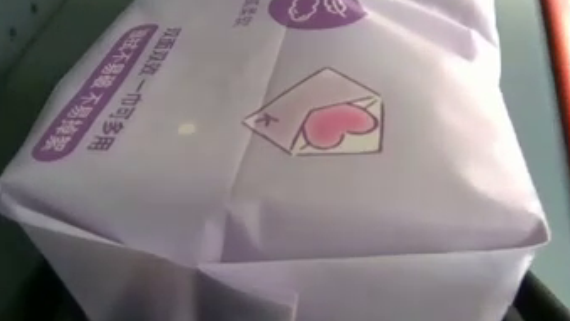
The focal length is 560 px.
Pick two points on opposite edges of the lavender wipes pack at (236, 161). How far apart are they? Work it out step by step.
Physical span ≈ 8.4 cm
Endpoints: (72, 72), (505, 307)
Span in the image = √((505 - 72)² + (307 - 72)²) = 493 px
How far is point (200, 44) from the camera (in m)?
0.105
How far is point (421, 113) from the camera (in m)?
0.088
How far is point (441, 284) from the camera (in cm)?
7.5
